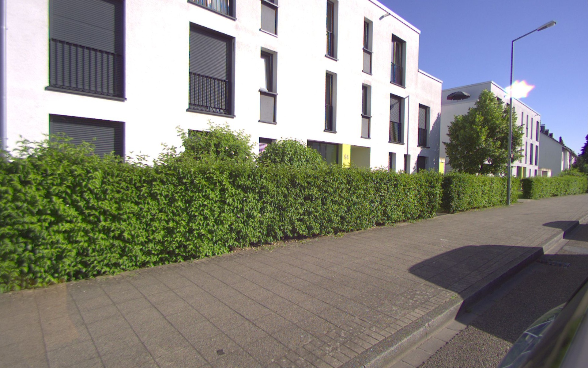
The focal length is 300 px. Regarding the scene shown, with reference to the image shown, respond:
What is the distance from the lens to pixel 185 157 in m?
5.04

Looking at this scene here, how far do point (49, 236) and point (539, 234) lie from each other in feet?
32.9

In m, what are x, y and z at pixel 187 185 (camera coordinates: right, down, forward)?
(-1.60, 0.08, 4.74)

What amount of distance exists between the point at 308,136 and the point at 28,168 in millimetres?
8812

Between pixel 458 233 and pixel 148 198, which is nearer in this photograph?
pixel 148 198

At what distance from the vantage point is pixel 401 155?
15.8m

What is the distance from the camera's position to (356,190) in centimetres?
737

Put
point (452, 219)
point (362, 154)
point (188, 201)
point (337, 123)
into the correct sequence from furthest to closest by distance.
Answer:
1. point (362, 154)
2. point (337, 123)
3. point (452, 219)
4. point (188, 201)

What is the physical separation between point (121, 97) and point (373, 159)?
1061cm

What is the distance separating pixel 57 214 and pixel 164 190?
1261 millimetres

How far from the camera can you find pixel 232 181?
5.24 metres

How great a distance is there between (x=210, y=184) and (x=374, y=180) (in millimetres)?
4570

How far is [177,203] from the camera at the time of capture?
458 cm

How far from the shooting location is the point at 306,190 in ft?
20.9

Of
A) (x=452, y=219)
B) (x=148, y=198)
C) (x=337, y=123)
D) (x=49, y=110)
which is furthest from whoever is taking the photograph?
(x=337, y=123)

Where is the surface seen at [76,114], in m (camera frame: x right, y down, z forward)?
(-4.71, -1.40, 6.69)

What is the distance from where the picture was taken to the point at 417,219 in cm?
931

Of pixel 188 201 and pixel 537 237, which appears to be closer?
pixel 188 201

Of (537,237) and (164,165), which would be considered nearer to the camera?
(164,165)

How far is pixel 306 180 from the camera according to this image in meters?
6.38

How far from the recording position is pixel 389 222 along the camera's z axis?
8687mm

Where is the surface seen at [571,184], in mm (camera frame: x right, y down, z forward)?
(23561, 341, 25471)

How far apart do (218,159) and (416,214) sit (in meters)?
6.72
